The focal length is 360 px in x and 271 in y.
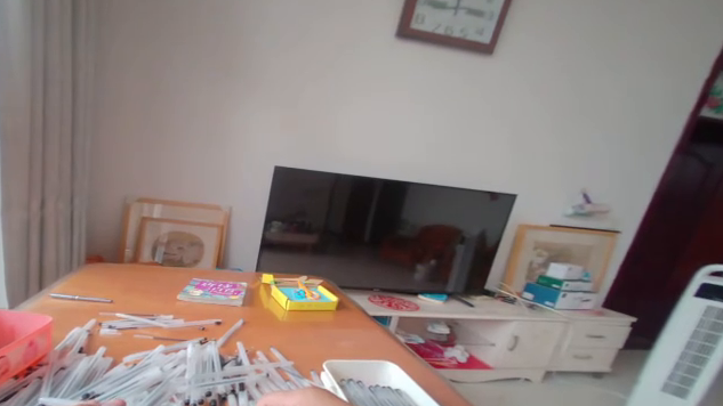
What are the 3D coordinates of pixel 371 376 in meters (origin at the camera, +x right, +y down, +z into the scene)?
(0.014, 0.349, 0.528)

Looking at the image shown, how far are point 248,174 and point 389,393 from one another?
136.4 centimetres

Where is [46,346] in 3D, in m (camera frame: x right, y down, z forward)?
(-0.485, 0.293, 0.428)

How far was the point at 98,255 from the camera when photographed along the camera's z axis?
152.3cm

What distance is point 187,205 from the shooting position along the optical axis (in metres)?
1.67

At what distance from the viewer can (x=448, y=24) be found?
82.21 inches

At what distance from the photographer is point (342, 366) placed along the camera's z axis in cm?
53.0

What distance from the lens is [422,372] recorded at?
640 millimetres

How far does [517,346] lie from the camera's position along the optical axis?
7.194 ft

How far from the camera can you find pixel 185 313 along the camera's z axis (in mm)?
723

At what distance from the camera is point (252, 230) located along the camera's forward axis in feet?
5.50

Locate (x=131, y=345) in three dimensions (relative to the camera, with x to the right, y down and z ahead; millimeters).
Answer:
(-403, 335, 529)

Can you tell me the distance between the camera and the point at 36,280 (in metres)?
0.94
